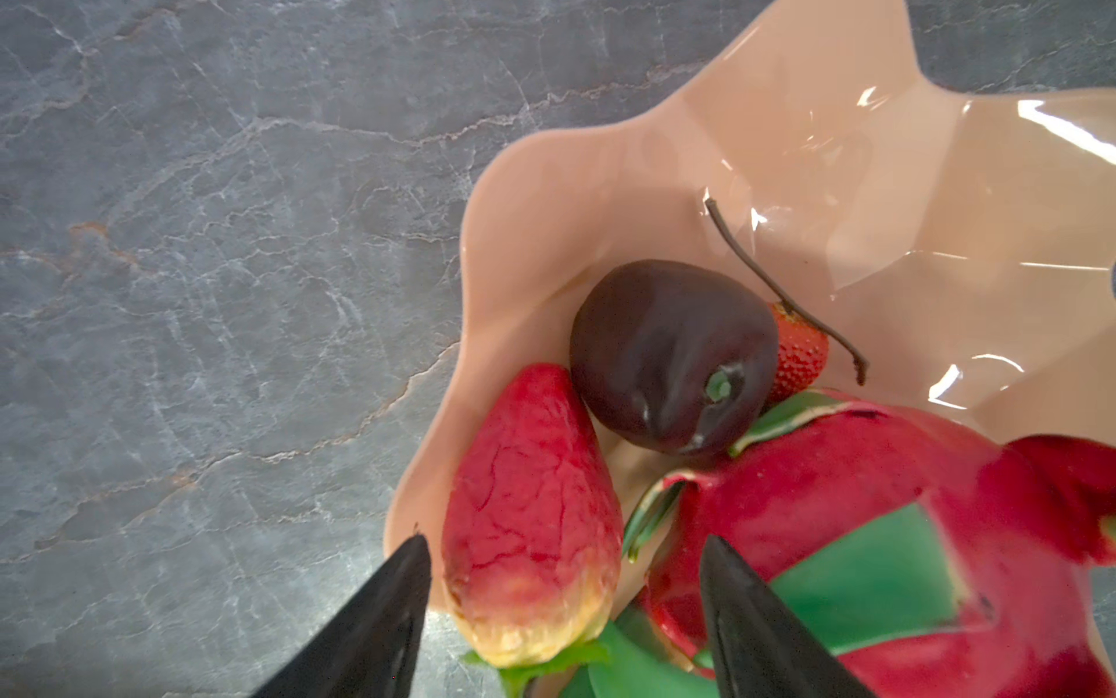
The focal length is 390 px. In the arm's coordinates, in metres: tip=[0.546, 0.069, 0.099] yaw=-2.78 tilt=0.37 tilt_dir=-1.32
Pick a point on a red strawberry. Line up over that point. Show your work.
Red strawberry: at (532, 515)
Where the gripper would land: (559, 560)
Error right in the picture: about -0.006 m
Error up in the picture: about 0.010 m
Picture right, in the arm's axes = (cos(yaw), sin(yaw)) = (cos(-2.78), sin(-2.78)) = (-0.935, -0.354)
Picture up, in the arm's axes = (-sin(yaw), cos(yaw)) = (0.354, -0.935)
Move = error right * picture right + error up * picture up = -0.006 * (-0.935, -0.354) + 0.010 * (0.354, -0.935) = (0.009, -0.007) m
Target = tip + move = (0.546, 0.069) + (0.009, -0.007) = (0.555, 0.062) m
Length of the move = sqrt(0.009^2 + (-0.007)^2) = 0.011 m
Already lined up (within 0.02 m)? 0.011 < 0.02, so yes
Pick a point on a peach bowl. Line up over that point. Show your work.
Peach bowl: at (924, 207)
Where the gripper would land: (559, 560)
Error right in the picture: about 0.141 m
Error up in the picture: about 0.090 m
Picture right, in the arm's axes = (cos(yaw), sin(yaw)) = (cos(-2.78), sin(-2.78)) = (-0.935, -0.354)
Picture up, in the arm's axes = (-sin(yaw), cos(yaw)) = (0.354, -0.935)
Move = error right * picture right + error up * picture up = 0.141 * (-0.935, -0.354) + 0.090 * (0.354, -0.935) = (-0.100, -0.134) m
Target = tip + move = (0.546, 0.069) + (-0.100, -0.134) = (0.446, -0.065) m
Length of the move = sqrt((-0.100)^2 + (-0.134)^2) = 0.167 m
Already lined up (within 0.02 m)? 0.167 >= 0.02, so no
